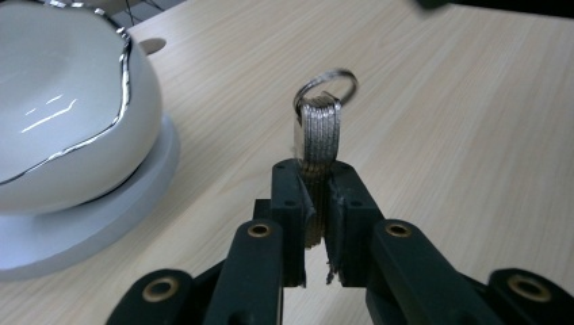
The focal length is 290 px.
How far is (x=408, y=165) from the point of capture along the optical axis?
206 millimetres

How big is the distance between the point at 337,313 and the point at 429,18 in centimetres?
35.2

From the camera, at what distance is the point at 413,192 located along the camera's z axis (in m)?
0.190

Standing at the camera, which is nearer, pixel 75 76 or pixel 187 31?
pixel 75 76

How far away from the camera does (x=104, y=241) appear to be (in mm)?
182

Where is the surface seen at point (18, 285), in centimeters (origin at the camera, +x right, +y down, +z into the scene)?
(-16.1, 7.3, 17.5)

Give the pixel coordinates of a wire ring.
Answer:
[329,76]

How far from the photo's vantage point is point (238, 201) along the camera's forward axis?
20.0 centimetres

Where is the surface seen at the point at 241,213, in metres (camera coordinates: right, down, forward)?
(-0.030, 0.033, 0.194)

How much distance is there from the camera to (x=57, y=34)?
0.186 metres

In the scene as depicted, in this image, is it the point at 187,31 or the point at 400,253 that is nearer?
the point at 400,253

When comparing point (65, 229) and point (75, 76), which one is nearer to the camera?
point (65, 229)

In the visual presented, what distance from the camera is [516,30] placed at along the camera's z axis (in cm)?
30.8

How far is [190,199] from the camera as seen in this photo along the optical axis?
0.206 m

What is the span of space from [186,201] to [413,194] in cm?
15.3

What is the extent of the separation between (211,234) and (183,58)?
0.244 meters

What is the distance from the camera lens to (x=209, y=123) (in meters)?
0.259

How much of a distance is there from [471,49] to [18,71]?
0.384 m
